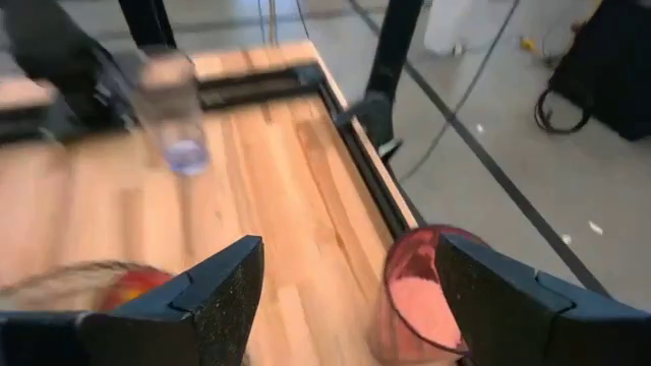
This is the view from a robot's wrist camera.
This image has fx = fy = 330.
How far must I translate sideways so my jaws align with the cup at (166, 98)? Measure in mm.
Left by 189 mm.
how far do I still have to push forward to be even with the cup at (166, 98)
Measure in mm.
Roughly 293 mm.
